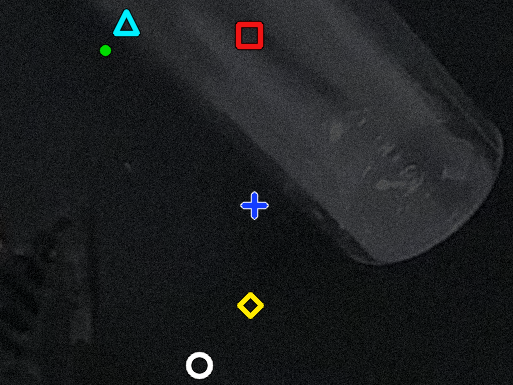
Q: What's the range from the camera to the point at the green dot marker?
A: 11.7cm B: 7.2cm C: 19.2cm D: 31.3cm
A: C
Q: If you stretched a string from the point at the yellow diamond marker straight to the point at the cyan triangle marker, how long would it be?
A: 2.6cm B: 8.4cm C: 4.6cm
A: B
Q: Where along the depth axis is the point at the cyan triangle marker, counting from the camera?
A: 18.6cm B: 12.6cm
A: A
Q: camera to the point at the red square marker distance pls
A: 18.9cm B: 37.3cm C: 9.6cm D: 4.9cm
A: A
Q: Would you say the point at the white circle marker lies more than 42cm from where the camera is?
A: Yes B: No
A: B
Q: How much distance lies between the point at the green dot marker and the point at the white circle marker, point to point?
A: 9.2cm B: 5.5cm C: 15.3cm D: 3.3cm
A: A
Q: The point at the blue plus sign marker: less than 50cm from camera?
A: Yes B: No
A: A
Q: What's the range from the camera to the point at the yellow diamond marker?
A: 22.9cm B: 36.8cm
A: A
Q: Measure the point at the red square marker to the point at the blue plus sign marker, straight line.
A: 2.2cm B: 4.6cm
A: B
